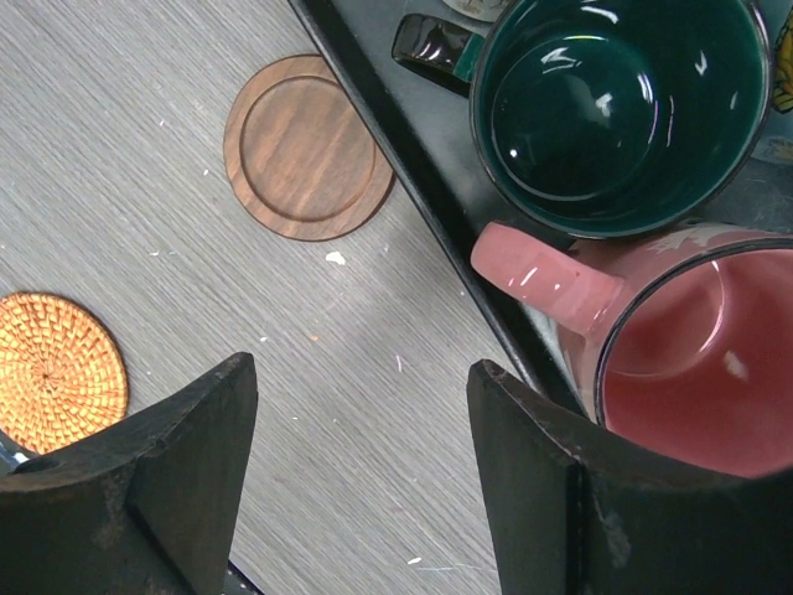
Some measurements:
> How far apart are the jaw tips and the woven coaster @ x=48, y=370? (Unit: m) Number only.
0.265
> How far apart are the jaw tips and the dark brown coaster @ x=306, y=146? (Unit: m) Number only.
0.155
> How far apart are the jaw tips and the pink mug @ x=745, y=360? (Unit: m) Number only.
0.179
> How far apart are the jaw tips and the teal mug @ x=615, y=105? (Unit: m) Number only.
0.177
> How far apart are the jaw tips and the black tray @ x=435, y=186? (Unit: m) Number only.
0.138
